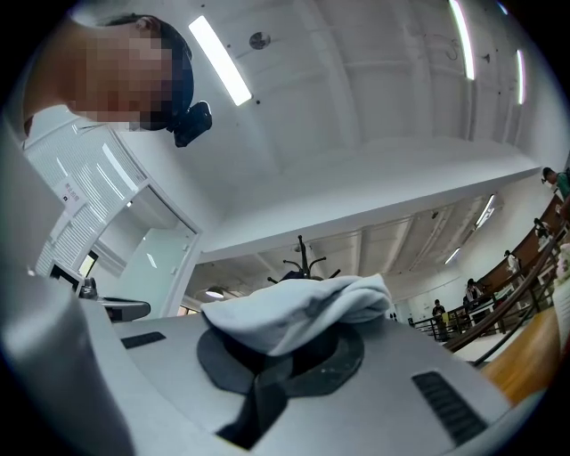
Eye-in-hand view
**Question:** I'm trying to tell which is farther from the camera, the pale grey garment at pixel [298, 312] or the point at [220, 204].
**Answer:** point at [220, 204]

**Question:** Along the viewing direction, how far away is the point at [305, 195], in meters?
**Answer:** 1.72

**Question:** Depth of the point at [297, 322] from the viewer, in meters?
**Answer:** 0.07

**Question:** does the camera sit more than 8 m from the point at [381, 265]
**Answer:** nope

**Question:** i need the depth for the point at [263, 111]
Use meters.
**Answer:** 1.72

**Question:** Calculate the distance from the point at [255, 222] to the pale grey garment at pixel [298, 312]. Use meters.
**Answer:** 1.71

**Question:** What depth does the camera see the point at [255, 222] at, in meters?
**Answer:** 1.73

**Question:** Straight-line distance, the point at [297, 322] to the point at [381, 265], in meters?
**Answer:** 6.15

